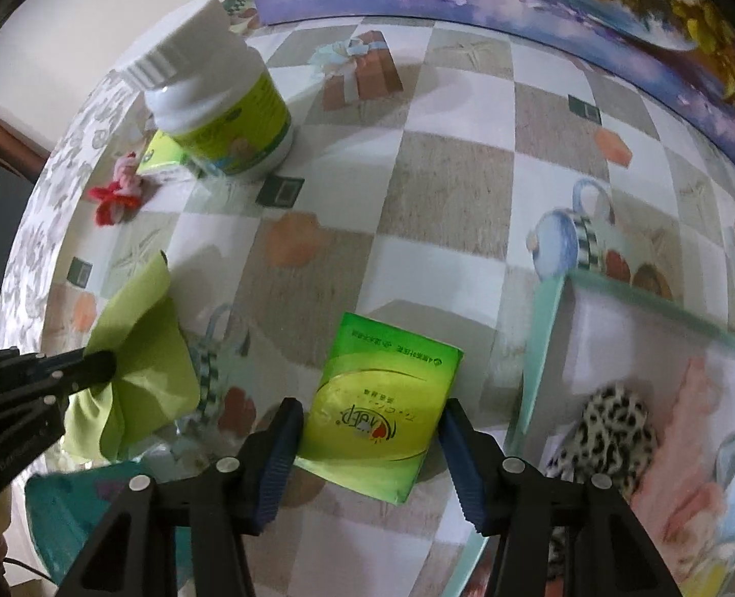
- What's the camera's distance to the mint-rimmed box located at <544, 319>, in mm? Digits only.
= 101
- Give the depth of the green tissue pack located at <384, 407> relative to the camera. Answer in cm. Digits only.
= 10.0
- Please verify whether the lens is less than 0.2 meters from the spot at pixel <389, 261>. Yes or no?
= Yes
